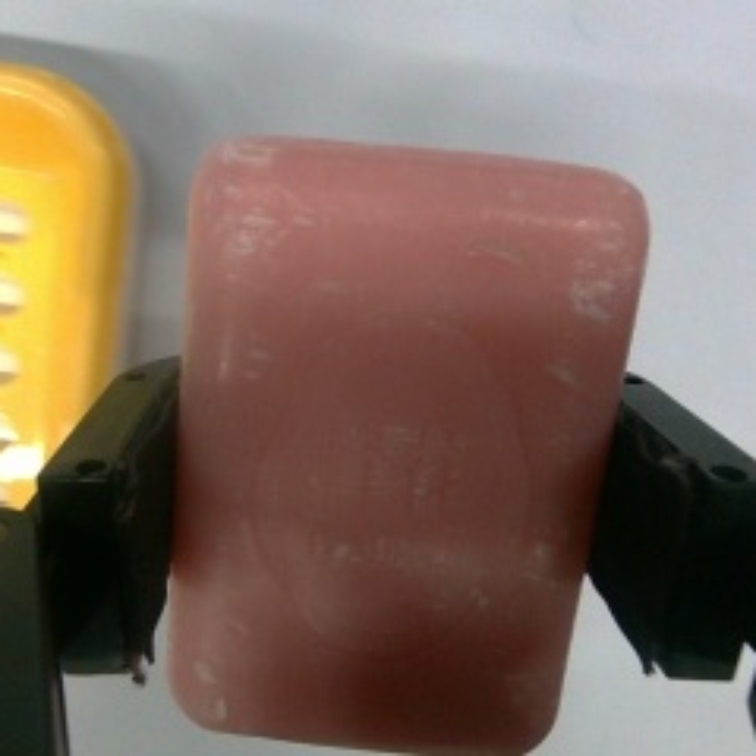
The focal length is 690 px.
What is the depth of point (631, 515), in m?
0.071
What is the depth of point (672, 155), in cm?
17.8
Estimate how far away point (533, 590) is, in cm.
7.5
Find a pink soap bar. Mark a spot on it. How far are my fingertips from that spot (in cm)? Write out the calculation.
Where the fingertips would meet: pixel (358, 417), depth ≈ 11.2 cm
Pink soap bar: pixel (414, 275), depth ≈ 6.7 cm
Forward = object depth - fingertip depth = 6.7 - 11.2 = -4.5 cm
Right of the fingertips ≈ 0.2 cm
Down from the fingertips ≈ -1.6 cm
Straight-line distance = √(forward² + right² + down²) = √((-4.5)² + 0.2² + (-1.6)²) = 4.8 cm
